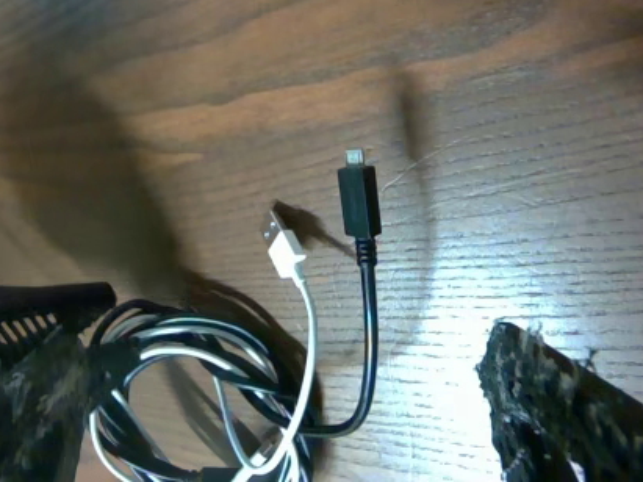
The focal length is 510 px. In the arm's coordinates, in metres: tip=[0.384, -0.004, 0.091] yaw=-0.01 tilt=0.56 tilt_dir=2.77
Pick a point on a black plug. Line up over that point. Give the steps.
Black plug: pixel (357, 201)
Spot straight below the gripper: (420, 238)
Error right in the picture ≈ -0.008 m
Error up in the picture ≈ 0.021 m
Picture right, in the arm's axes = (cos(yaw), sin(yaw)) = (cos(-0.01), sin(-0.01)) = (1.000, -0.010)
Picture up, in the arm's axes = (-sin(yaw), cos(yaw)) = (0.010, 1.000)
Move = error right × picture right + error up × picture up = -0.008 × (1.000, -0.010) + 0.021 × (0.010, 1.000) = (-0.008, 0.021) m
Target = tip + move = (0.384, -0.004) + (-0.008, 0.021) = (0.376, 0.017) m
Distance to move = √((-0.008)² + 0.021²) = 0.022 m
Lined up before the move (within 0.02 m)? 0.022 ≥ 0.02, so no
